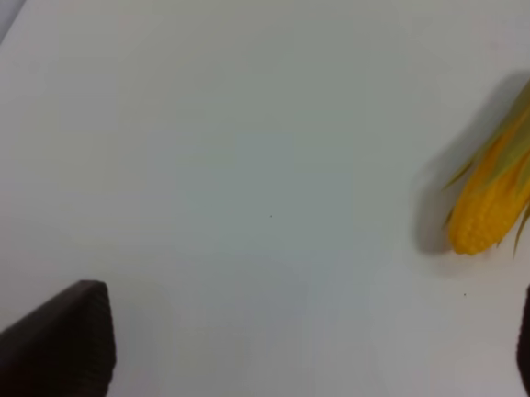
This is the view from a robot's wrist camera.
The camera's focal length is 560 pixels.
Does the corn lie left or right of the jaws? right
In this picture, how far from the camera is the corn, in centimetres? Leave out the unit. 35.2
